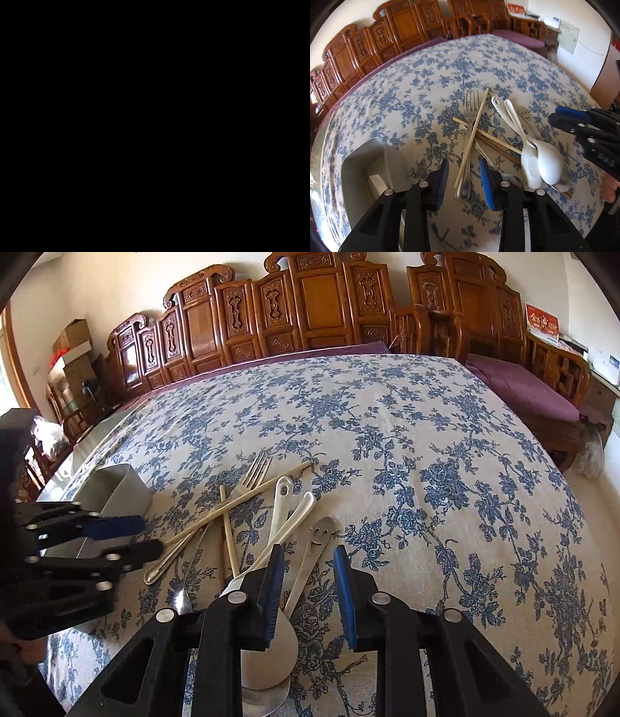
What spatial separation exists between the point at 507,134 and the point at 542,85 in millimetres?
181

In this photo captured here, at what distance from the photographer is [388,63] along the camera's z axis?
728mm

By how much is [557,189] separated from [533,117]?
129 millimetres

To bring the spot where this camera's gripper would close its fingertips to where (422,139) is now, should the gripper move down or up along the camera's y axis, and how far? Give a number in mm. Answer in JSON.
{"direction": "up", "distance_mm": 22}

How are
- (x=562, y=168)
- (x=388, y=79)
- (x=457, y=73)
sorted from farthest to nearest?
(x=388, y=79), (x=457, y=73), (x=562, y=168)

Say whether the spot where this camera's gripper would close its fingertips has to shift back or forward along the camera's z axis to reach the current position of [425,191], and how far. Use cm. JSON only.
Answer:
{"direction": "back", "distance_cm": 5.9}

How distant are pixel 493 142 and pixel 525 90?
0.150 metres

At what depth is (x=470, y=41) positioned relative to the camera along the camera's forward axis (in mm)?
424

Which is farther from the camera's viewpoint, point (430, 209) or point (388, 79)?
point (388, 79)

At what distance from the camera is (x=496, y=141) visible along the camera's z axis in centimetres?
16.9

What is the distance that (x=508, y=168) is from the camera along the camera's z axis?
0.151 metres

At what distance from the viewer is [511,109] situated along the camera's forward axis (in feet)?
0.645

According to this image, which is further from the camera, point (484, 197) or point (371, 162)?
point (371, 162)

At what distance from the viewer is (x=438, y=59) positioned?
338mm

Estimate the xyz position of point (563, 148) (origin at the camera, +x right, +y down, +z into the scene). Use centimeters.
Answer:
(16.9, 2.9, 14.9)

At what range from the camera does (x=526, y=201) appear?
6.2 cm

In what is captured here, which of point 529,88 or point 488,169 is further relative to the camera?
point 529,88

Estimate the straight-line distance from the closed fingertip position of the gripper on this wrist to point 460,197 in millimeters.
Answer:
51

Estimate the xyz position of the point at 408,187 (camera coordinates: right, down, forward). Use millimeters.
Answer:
(-76, 75, 138)

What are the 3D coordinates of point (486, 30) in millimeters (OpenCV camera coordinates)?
(138, -650, 547)

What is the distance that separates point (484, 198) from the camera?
5.27 inches

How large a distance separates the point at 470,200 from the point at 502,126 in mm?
120

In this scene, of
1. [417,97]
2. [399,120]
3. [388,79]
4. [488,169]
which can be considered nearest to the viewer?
[488,169]

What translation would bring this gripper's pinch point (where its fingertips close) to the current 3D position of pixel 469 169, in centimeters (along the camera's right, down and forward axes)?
(0.7, 1.6, 2.5)

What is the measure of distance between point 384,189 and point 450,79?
0.856ft

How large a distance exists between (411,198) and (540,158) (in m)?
0.146

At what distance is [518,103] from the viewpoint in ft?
0.679
